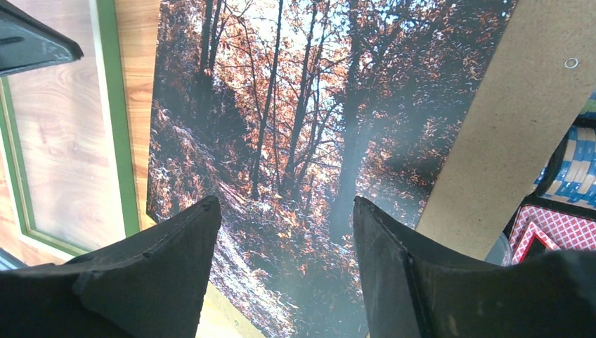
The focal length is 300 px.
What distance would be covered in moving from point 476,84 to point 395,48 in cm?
4.5

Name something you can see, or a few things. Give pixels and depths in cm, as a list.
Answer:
- red patterned box (556, 229): 16.8 cm

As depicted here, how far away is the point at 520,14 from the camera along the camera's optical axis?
0.402 ft

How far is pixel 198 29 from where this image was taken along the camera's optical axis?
0.268m

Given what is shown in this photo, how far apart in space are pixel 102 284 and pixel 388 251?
0.239ft

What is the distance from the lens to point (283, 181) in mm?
227

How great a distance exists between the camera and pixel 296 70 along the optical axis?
0.206 meters

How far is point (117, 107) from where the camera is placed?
361mm

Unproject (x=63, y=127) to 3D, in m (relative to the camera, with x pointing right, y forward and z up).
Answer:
(-0.351, 0.453, 0.060)

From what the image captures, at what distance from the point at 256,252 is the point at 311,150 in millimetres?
109

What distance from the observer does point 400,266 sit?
79mm

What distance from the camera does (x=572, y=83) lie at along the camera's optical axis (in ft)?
0.376

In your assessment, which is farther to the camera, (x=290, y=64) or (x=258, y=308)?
(x=258, y=308)

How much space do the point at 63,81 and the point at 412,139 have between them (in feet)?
1.616

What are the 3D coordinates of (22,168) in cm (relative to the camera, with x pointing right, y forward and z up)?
(-49.7, 54.4, -0.2)

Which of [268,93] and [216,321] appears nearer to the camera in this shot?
[268,93]

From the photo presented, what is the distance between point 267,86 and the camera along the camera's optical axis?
225 millimetres

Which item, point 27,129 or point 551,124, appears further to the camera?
point 27,129
